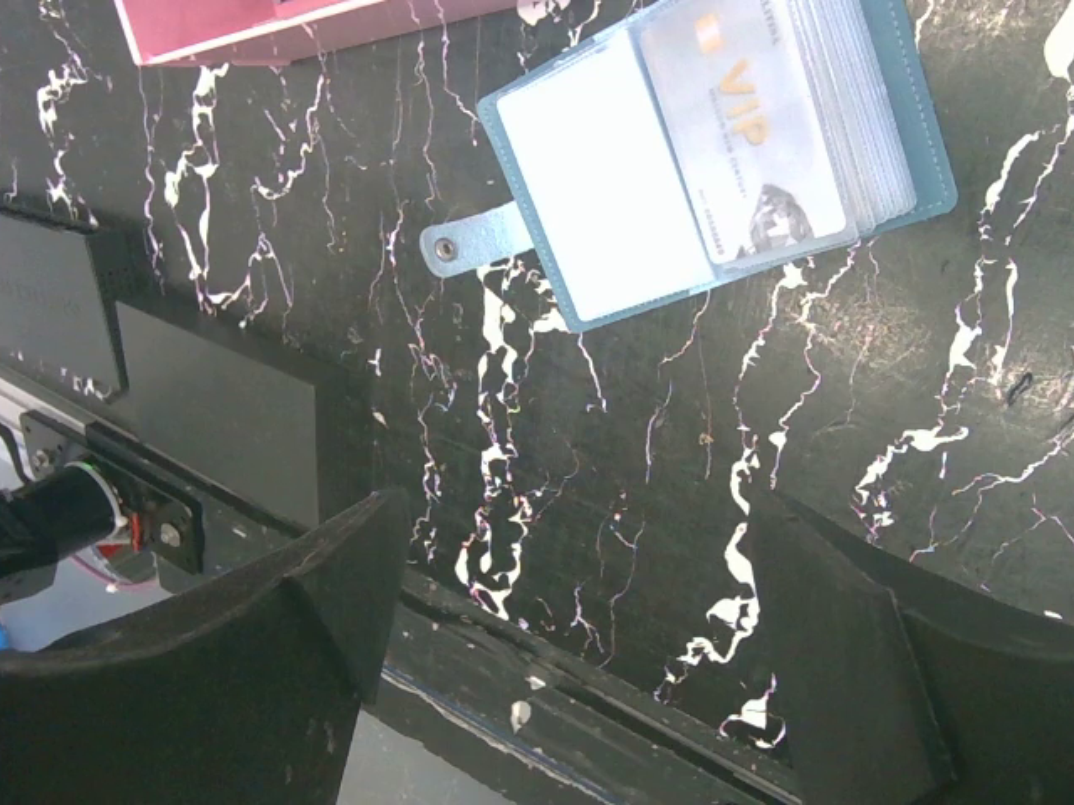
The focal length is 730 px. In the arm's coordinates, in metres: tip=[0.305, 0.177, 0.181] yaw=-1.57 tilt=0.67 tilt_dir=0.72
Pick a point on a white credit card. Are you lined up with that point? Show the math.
White credit card: pixel (720, 54)
Going straight down, the gripper lands at: (773, 315)
Gap right in the picture ≈ -0.020 m
Gap up in the picture ≈ 0.093 m
Picture right, in the arm's axes = (cos(yaw), sin(yaw)) = (cos(-1.57), sin(-1.57)) = (0.001, -1.000)
Picture up, in the arm's axes = (-sin(yaw), cos(yaw)) = (1.000, 0.001)
Move = gap right × picture right + gap up × picture up = -0.020 × (0.001, -1.000) + 0.093 × (1.000, 0.001) = (0.093, 0.020) m
New position = tip + move = (0.305, 0.177) + (0.093, 0.020) = (0.398, 0.197) m
Distance to move = √(0.093² + 0.020²) = 0.095 m
Lined up (within 0.02 m)? 0.095 ≥ 0.02, so no
